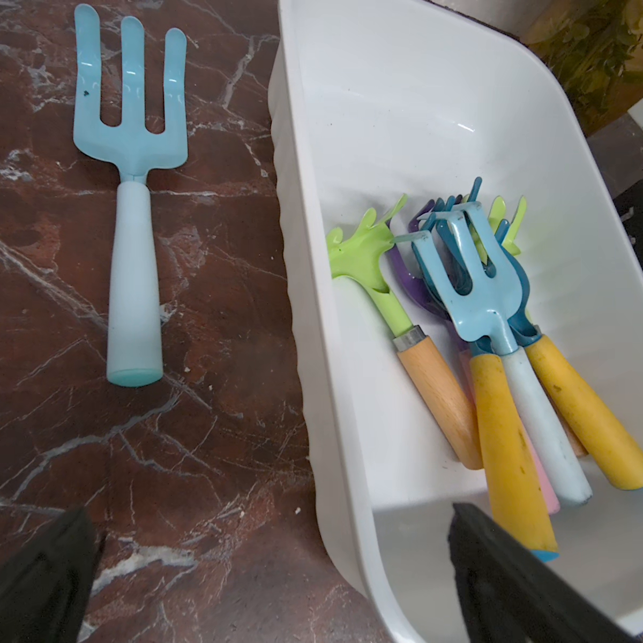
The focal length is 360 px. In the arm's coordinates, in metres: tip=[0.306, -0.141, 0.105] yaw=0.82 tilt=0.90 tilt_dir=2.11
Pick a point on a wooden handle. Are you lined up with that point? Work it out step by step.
Wooden handle: pixel (627, 467)
Where the gripper would land if it went straight down: (205, 500)
Offset right in the picture ≈ 0.253 m
Offset up in the picture ≈ 0.015 m
Picture right, in the arm's axes = (cos(yaw), sin(yaw)) = (cos(0.82), sin(0.82)) = (0.682, 0.731)
Picture up, in the arm's axes = (-sin(yaw), cos(yaw)) = (-0.731, 0.682)
Move = offset right × picture right + offset up × picture up = 0.253 × (0.682, 0.731) + 0.015 × (-0.731, 0.682) = (0.162, 0.195) m
Goal = tip + move = (0.306, -0.141) + (0.162, 0.195) = (0.468, 0.054) m
Length of the move = √(0.162² + 0.195²) = 0.254 m
Lined up (within 0.02 m)? 0.254 ≥ 0.02, so no
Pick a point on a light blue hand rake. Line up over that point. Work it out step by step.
Light blue hand rake: pixel (127, 146)
Where the gripper would land if it went straight down: (205, 500)
Offset right in the picture ≈ -0.062 m
Offset up in the picture ≈ 0.180 m
Picture right, in the arm's axes = (cos(yaw), sin(yaw)) = (cos(0.82), sin(0.82)) = (0.682, 0.731)
Picture up, in the arm's axes = (-sin(yaw), cos(yaw)) = (-0.731, 0.682)
Move = offset right × picture right + offset up × picture up = -0.062 × (0.682, 0.731) + 0.180 × (-0.731, 0.682) = (-0.174, 0.077) m
Goal = tip + move = (0.306, -0.141) + (-0.174, 0.077) = (0.132, -0.064) m
Length of the move = √((-0.174)² + 0.077²) = 0.190 m
Lined up before the move (within 0.02 m)? 0.190 ≥ 0.02, so no
